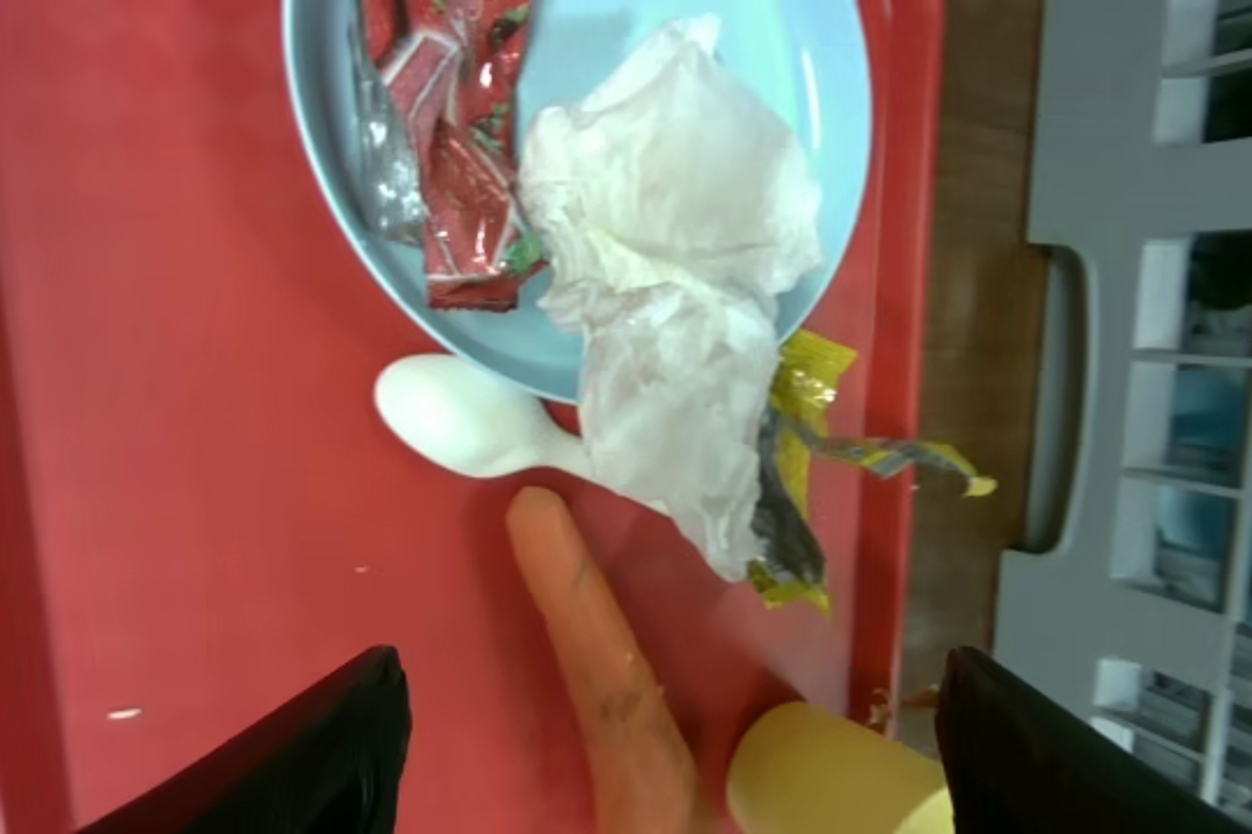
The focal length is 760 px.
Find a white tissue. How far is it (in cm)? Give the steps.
Location: (666, 184)
Opposite edges: (623, 66), (757, 492)
Size in the image = sqrt((757 - 623)^2 + (492 - 66)^2) = 447 px
Real size ≈ 12.7 cm
Distance from the camera = focal length * real size / size in the image = 760 * 12.7 / 447 = 21.6 cm
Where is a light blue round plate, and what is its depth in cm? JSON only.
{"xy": [789, 38], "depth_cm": 25.9}
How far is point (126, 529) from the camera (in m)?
0.187
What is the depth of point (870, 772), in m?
0.257
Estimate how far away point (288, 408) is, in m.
0.203
